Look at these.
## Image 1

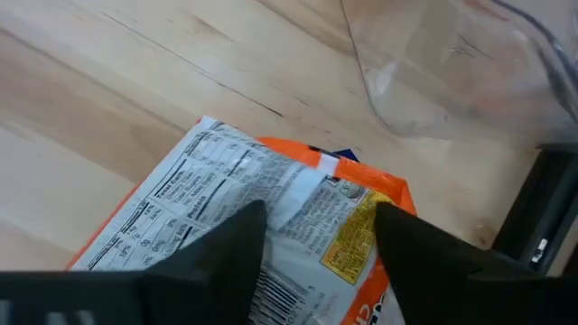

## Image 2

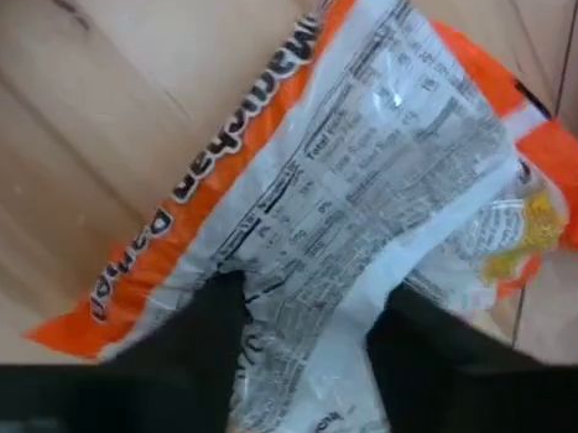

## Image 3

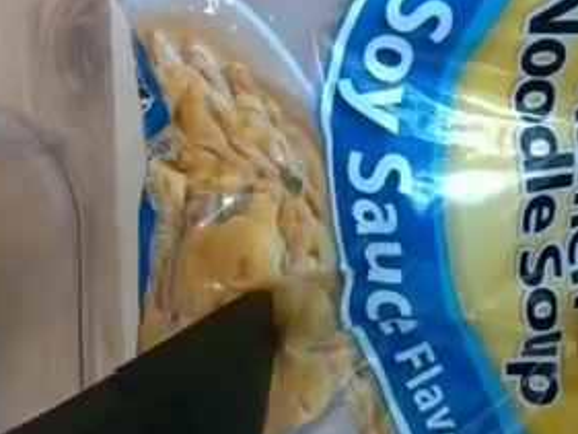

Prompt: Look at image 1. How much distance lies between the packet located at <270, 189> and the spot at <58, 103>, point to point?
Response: 8.8 cm

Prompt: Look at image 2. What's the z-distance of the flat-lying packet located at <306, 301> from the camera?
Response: 8.9 cm

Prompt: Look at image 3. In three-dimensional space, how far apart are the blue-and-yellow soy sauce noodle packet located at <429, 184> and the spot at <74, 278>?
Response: 10.5 cm

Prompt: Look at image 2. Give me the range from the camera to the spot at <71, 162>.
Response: 8.6 cm

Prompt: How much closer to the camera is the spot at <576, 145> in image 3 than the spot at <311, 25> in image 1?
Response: 2.5 cm

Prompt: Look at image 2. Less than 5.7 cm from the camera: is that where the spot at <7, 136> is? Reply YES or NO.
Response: NO

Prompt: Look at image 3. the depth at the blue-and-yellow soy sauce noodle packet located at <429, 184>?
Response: 9.9 cm

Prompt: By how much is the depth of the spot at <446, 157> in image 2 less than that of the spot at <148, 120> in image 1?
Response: 3.0 cm

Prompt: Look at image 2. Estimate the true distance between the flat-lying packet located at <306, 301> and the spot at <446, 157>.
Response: 4.2 cm

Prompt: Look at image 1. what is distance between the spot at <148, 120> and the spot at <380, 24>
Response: 10.4 cm

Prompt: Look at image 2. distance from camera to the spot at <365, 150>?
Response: 8.2 cm

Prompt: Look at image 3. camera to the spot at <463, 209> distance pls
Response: 9.9 cm

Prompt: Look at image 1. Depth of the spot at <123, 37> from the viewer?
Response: 11.2 cm

